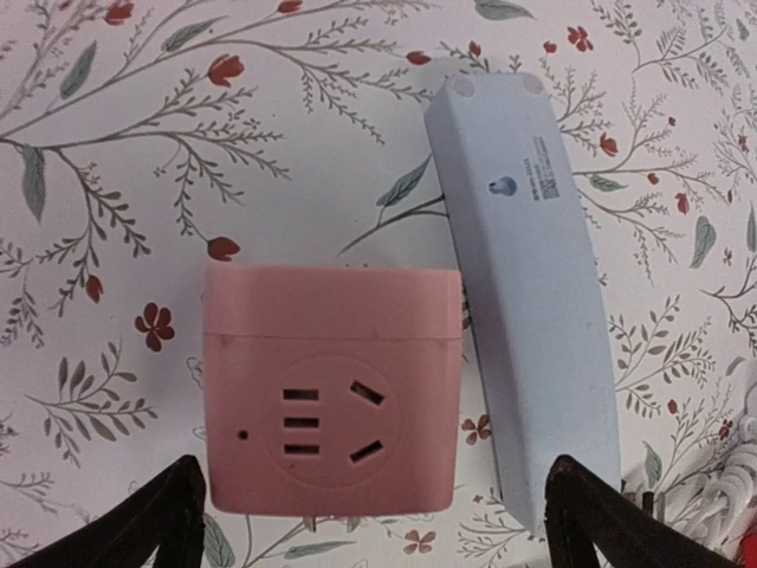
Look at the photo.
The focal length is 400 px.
The axial distance from the jaws to the pink cube socket located at (332, 363) is 0.6cm.
The side offset from the fingertips to the pink cube socket located at (332, 363) works out to 0.9cm left.
Seen from the hand camera, aiming at the pink cube socket located at (332, 363) calls for a shift up.
